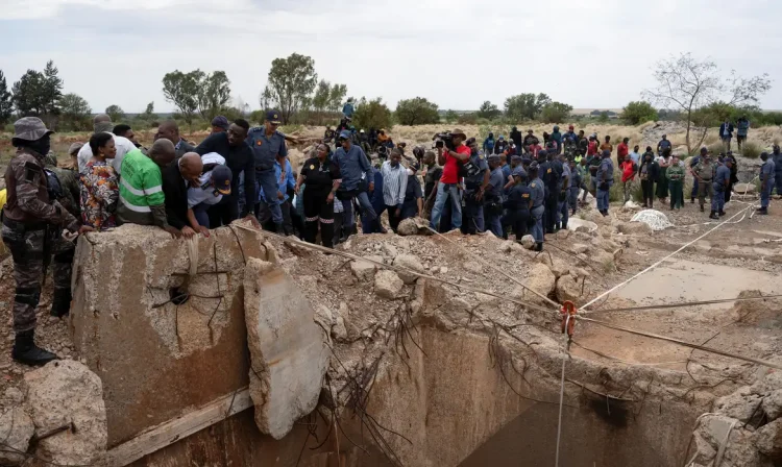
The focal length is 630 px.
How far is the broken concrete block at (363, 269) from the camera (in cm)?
708.2
